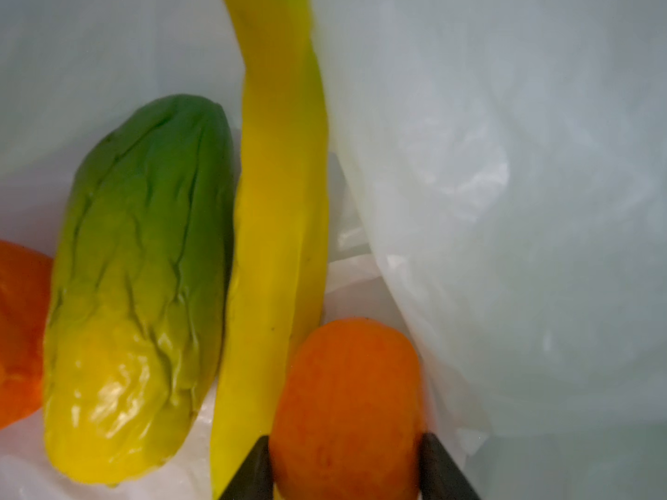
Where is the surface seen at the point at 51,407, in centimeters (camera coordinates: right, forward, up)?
(-7.7, 8.6, -4.0)

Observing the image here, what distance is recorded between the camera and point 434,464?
0.075 metres

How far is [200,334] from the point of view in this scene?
0.092 meters

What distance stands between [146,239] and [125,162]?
0.076ft

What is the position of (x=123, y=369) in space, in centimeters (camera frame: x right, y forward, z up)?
(-5.6, 8.4, -3.0)

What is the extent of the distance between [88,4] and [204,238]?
138 millimetres

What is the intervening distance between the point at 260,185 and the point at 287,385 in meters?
0.055

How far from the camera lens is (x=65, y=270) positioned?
89 millimetres

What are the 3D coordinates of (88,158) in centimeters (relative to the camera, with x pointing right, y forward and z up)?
(-7.3, 9.8, 2.5)

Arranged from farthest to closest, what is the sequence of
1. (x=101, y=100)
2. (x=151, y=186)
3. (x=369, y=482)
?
(x=101, y=100) → (x=151, y=186) → (x=369, y=482)

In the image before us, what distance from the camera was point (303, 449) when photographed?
7.7 centimetres

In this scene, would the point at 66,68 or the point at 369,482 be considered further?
the point at 66,68

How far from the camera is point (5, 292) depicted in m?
0.098

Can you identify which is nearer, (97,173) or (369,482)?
(369,482)

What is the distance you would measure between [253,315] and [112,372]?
0.039m

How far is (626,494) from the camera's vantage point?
127 mm

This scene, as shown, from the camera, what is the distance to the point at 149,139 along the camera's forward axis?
0.097 meters

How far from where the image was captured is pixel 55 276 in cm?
9.1

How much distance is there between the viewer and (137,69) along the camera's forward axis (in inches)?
5.89

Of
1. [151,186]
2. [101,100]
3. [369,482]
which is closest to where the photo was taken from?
[369,482]

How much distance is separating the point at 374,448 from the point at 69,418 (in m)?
0.082

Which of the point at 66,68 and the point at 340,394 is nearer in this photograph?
the point at 340,394
